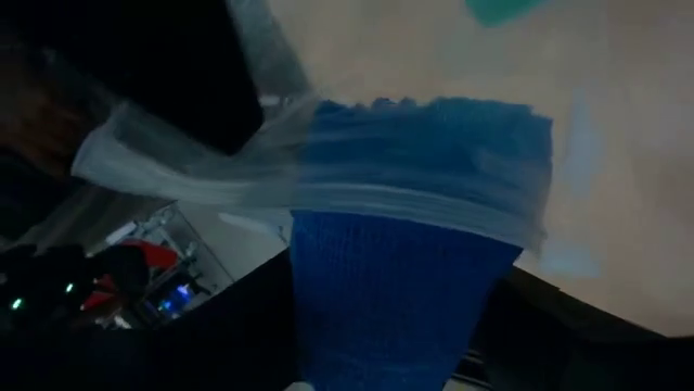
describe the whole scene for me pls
A dim, slightly blurry close-up with a blue, textured, cloth-like piece in the middle and a translucent whitish strip running across it. Dark shapes fill much of the left side and bottom, with a pale tan surface at the upper right. Some red and a few small glowing lights show in the background at the lower left.
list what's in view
A blue cloth-like piece, a translucent strip, a pale tan surface, a bit of green at the top edge, dark shapes, and some red equipment with small lights in the background.
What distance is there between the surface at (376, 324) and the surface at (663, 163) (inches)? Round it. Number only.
8
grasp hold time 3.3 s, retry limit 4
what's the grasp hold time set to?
3.3 s
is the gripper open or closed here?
Can't tell, the dark parts around the edges are too hard to make out.
